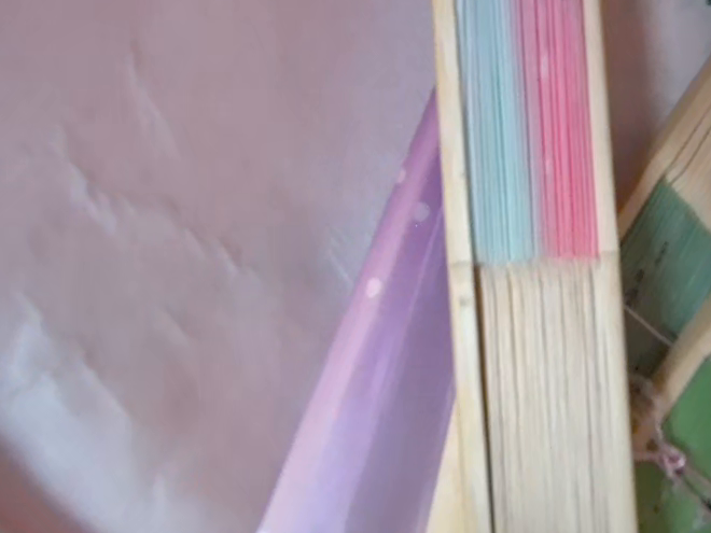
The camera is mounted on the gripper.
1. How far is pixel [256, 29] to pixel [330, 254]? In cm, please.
3.6
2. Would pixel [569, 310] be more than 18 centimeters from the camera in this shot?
No.
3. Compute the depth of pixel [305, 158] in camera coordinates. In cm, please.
12.3
